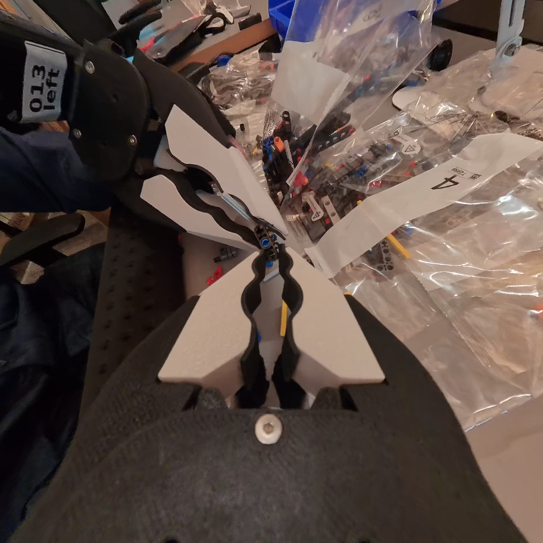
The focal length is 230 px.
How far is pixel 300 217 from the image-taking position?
0.251 meters

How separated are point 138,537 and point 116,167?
0.602 feet

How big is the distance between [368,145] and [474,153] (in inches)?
3.81

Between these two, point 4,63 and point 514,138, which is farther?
point 514,138

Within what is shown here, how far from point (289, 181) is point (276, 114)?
0.074 metres

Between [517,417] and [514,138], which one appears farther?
[514,138]

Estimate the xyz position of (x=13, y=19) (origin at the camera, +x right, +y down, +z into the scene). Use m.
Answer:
(-0.121, -0.118, 0.107)

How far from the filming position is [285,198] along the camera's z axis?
238 mm

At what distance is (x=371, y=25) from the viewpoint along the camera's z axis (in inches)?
6.31

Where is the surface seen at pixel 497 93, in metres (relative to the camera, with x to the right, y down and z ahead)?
(0.241, -0.190, 0.243)

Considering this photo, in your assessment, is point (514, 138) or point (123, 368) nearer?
point (123, 368)

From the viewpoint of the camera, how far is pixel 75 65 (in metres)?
0.135

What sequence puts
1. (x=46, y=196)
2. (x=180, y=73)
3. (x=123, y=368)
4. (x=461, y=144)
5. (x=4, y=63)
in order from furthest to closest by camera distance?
(x=180, y=73) → (x=46, y=196) → (x=461, y=144) → (x=4, y=63) → (x=123, y=368)

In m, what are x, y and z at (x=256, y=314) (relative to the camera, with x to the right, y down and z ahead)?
(-0.014, 0.040, 0.209)

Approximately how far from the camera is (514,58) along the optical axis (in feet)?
0.885

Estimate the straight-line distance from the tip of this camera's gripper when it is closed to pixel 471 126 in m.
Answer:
0.199

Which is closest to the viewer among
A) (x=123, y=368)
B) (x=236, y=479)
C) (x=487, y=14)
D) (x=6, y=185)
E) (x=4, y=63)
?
(x=236, y=479)

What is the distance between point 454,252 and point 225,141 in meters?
0.190

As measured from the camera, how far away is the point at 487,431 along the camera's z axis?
13.2 cm

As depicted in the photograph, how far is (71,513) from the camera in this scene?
3.8 centimetres

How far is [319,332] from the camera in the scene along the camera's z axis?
7.7 cm

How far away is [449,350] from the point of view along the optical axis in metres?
0.154

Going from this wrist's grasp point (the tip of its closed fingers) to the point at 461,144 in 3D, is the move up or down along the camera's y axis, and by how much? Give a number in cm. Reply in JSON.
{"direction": "up", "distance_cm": 9.2}

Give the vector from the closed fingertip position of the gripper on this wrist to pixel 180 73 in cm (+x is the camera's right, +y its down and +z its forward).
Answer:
(-21.4, -45.2, 38.5)

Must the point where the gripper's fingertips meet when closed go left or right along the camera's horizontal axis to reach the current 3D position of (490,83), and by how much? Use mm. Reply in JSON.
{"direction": "right", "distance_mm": 246}

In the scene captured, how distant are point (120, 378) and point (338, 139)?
10.28 inches

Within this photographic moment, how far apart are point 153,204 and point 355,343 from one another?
0.522 feet
